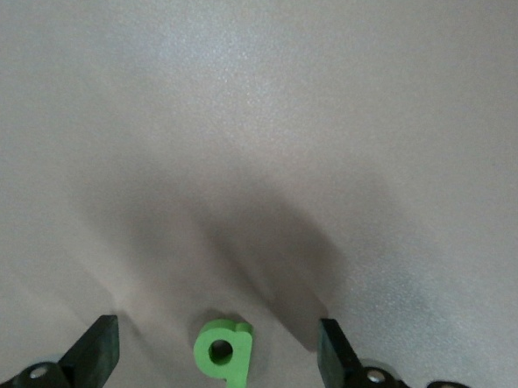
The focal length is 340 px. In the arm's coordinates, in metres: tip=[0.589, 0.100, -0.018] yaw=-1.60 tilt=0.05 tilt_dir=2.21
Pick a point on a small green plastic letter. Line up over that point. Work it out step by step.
Small green plastic letter: pixel (224, 340)
Going straight down, the gripper lands at: (218, 334)
Offset right in the image ≈ 0.005 m
Offset up in the image ≈ 0.004 m
Image right, in the arm's axes = (cos(yaw), sin(yaw)) = (cos(-1.60), sin(-1.60)) = (-0.029, -1.000)
Image up, in the arm's axes = (-sin(yaw), cos(yaw)) = (1.000, -0.029)
Move = offset right * image right + offset up * image up = 0.005 * (-0.029, -1.000) + 0.004 * (1.000, -0.029) = (0.004, -0.005) m
Goal = tip + move = (0.589, 0.100) + (0.004, -0.005) = (0.593, 0.095) m
Length of the move = sqrt(0.004^2 + (-0.005)^2) = 0.006 m
Already lined up (within 0.02 m)? 0.006 < 0.02, so yes
